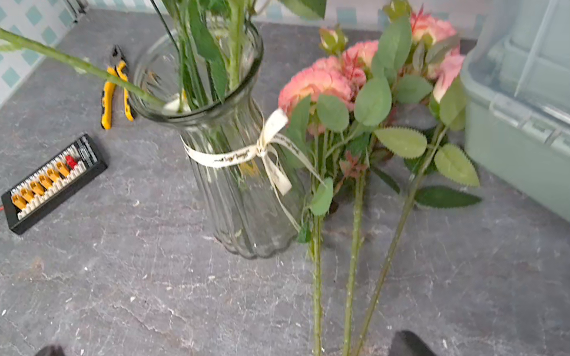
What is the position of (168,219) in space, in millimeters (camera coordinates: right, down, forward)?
(-140, 45, 458)

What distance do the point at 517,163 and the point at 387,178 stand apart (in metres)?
0.106

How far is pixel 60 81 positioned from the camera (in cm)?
64.9

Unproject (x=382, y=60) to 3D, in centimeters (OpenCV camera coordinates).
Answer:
(10.1, -12.0, 44.4)

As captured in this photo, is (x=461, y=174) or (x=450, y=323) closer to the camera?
(x=450, y=323)

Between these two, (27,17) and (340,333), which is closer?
(340,333)

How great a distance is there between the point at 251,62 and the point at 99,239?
1.068ft

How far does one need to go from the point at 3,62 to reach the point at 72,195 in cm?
40.9

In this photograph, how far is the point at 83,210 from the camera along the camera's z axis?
486 millimetres

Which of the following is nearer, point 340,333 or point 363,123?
point 340,333

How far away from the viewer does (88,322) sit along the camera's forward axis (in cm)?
40.7

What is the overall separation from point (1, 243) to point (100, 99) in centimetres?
24.6

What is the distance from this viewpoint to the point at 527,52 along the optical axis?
0.307 m

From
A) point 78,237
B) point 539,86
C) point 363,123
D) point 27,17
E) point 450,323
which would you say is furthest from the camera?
point 27,17

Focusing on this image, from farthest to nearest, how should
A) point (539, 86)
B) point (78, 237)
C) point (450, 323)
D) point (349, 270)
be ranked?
point (78, 237)
point (349, 270)
point (450, 323)
point (539, 86)

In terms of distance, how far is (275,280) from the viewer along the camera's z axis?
40.1 cm

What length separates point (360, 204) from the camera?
0.412 metres

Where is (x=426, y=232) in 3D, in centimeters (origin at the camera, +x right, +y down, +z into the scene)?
(12.9, 4.6, 40.4)

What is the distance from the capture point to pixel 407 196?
411mm

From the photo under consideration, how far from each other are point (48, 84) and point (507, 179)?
0.695 metres

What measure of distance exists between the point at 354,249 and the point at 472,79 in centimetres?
16.7

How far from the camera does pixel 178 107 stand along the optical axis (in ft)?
0.869

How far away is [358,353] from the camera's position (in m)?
0.339
